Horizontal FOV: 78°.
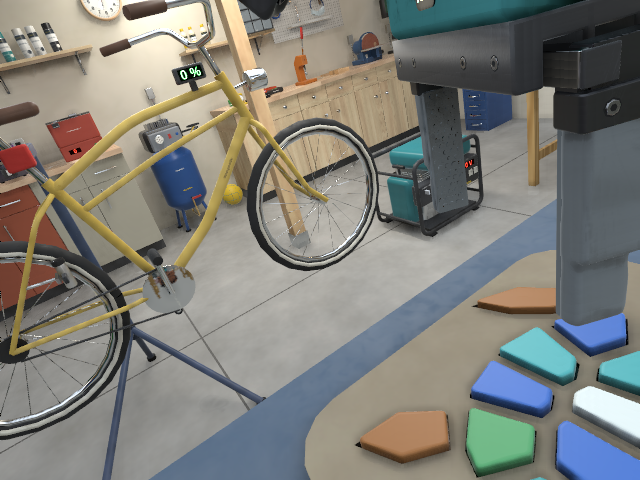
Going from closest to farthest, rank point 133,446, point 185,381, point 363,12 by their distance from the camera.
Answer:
point 133,446 < point 185,381 < point 363,12

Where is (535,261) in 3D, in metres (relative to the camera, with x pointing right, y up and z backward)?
(0.273, -0.027, -0.498)

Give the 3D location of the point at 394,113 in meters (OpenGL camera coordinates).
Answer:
(0.819, 1.391, -4.324)

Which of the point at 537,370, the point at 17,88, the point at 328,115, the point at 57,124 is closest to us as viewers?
the point at 537,370

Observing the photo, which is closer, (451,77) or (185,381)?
(451,77)

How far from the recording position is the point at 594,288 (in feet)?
0.441

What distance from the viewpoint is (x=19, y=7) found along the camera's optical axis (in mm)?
2934

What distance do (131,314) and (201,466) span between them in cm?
238.5

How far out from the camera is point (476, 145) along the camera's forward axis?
8.003ft

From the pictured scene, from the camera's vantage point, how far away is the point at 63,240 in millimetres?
2935

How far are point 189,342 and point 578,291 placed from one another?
7.065 ft

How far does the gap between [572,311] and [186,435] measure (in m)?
1.686

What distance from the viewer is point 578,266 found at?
0.131 metres

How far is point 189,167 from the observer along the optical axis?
11.358 feet

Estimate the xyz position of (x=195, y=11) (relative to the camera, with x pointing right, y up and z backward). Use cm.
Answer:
(-112.9, 207.3, -356.8)

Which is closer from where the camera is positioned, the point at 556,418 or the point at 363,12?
the point at 556,418

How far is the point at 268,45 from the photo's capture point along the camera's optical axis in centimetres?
399.9

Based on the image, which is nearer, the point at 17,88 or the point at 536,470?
the point at 536,470

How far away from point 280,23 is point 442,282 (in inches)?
163.04

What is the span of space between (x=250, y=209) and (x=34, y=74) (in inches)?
108.95

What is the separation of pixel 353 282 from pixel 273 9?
2.065 m

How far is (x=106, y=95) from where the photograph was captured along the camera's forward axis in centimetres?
336.1

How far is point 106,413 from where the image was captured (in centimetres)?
175.4
